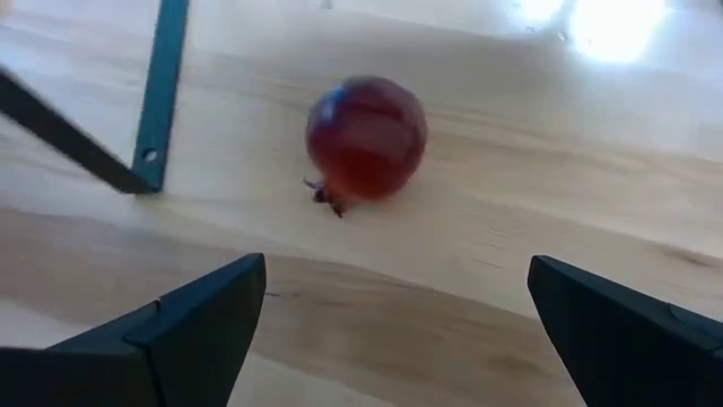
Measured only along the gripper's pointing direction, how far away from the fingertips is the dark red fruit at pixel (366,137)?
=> ~0.036m
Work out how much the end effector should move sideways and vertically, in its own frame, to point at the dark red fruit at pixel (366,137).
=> 0.009m to the left, 0.034m up
